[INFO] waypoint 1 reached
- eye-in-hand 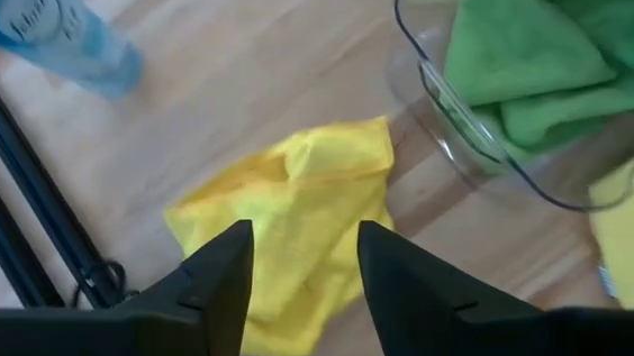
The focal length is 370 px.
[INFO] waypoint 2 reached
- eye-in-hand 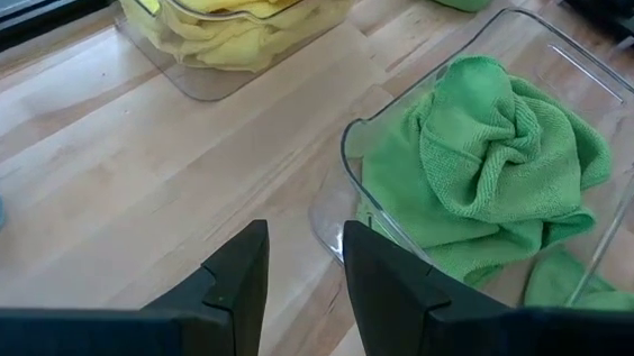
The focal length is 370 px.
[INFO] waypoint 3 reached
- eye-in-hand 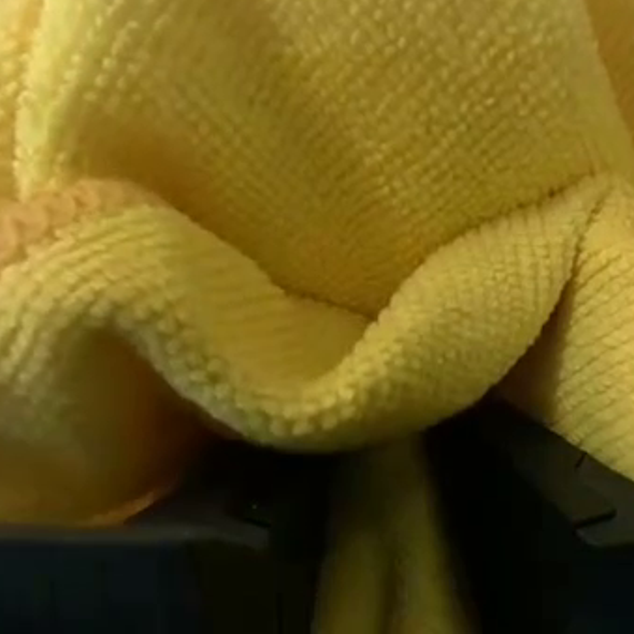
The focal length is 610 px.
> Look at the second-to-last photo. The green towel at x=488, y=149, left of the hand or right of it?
right
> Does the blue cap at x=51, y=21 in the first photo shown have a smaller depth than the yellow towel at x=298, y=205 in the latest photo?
no
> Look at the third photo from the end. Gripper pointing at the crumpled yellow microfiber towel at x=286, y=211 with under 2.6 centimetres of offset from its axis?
no
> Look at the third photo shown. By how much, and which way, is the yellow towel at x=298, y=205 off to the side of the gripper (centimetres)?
left: 1.5 centimetres
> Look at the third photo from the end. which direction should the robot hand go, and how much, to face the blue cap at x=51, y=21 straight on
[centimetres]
left: 16.2 centimetres, then up: 7.0 centimetres
